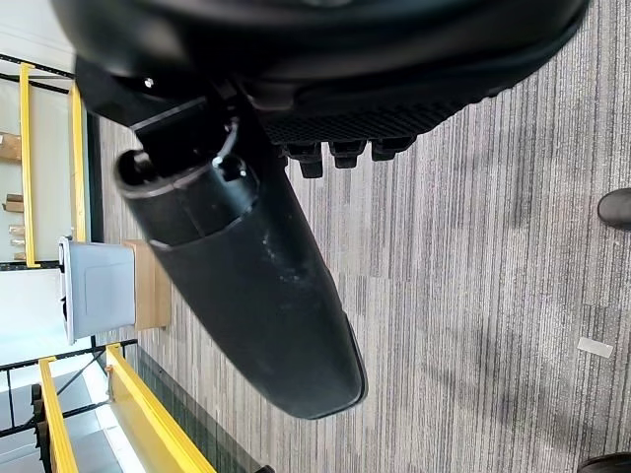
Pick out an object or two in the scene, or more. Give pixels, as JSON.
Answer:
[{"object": "box", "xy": [100, 289]}]

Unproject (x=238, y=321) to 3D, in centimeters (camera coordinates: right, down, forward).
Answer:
(-1.9, 1.9, 7.5)

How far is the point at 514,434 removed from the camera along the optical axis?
0.589 meters

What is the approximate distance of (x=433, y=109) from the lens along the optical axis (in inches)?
2.47

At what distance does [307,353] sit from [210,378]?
178.0cm

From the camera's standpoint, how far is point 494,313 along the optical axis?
60.9 cm

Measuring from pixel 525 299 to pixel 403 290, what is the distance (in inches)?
10.14

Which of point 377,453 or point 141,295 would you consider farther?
point 141,295

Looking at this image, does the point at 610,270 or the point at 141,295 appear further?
the point at 141,295

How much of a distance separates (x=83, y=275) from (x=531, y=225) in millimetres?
1872

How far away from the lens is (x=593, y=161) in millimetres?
490

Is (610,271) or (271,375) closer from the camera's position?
(271,375)

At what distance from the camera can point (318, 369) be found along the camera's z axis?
0.087 meters

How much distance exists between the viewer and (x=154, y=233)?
0.064m

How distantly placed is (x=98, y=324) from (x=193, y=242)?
6.337ft

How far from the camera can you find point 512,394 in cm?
59.1

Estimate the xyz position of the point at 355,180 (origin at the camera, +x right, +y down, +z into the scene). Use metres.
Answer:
(0.120, -0.190, 0.869)

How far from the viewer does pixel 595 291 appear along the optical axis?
1.628 feet
